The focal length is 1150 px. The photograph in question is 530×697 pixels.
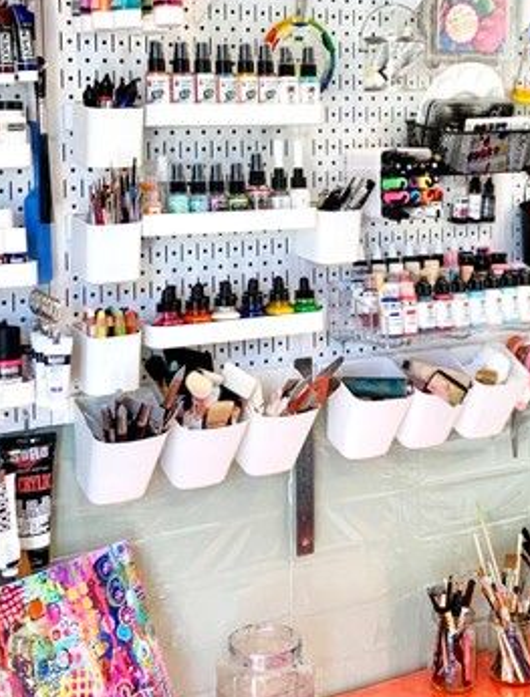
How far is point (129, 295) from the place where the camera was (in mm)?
1571

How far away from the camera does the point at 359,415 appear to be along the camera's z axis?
5.55ft

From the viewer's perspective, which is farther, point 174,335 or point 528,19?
point 528,19

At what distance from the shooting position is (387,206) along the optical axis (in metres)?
1.65

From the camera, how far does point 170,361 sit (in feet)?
5.17

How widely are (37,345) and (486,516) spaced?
35.3 inches

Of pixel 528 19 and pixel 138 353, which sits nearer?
pixel 138 353

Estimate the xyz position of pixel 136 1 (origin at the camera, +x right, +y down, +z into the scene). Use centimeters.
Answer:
(-16, -43, 139)

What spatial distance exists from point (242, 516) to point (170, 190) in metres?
0.52

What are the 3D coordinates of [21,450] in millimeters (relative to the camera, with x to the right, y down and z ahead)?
(-312, 128, 1491)

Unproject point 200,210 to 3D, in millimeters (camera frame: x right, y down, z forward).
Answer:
(-86, -184, 1513)

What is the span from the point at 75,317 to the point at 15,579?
0.35 m

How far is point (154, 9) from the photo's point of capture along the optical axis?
1.39 metres

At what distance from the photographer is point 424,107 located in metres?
1.73

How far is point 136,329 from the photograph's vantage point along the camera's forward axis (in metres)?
1.49

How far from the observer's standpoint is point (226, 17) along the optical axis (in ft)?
5.13

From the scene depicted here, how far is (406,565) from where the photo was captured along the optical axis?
6.23 ft

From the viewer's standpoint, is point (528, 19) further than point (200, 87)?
Yes

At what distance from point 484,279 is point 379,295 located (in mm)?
189

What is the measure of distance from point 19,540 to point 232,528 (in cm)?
36

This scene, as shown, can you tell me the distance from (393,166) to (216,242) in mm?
282
